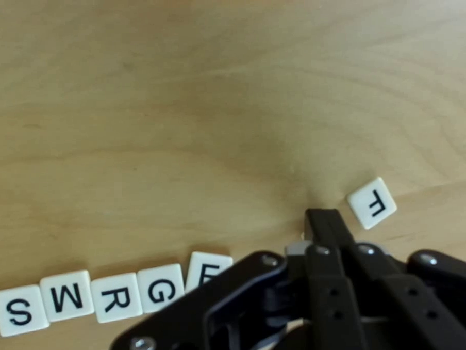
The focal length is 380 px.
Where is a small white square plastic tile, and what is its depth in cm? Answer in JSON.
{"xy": [115, 290], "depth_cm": 15.9}
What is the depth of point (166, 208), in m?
0.16
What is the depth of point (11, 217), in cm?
15.2
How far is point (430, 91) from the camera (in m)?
0.18
